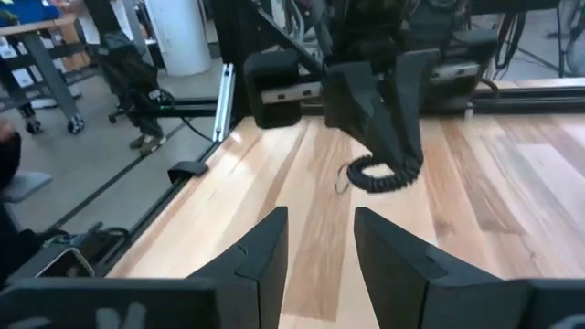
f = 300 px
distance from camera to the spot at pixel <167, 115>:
66.0 cm
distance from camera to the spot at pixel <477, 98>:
50.8 cm
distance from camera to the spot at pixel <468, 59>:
22.5 cm
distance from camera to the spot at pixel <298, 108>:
23.8 cm
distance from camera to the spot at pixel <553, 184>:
33.3 cm
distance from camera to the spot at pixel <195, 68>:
385.5 cm
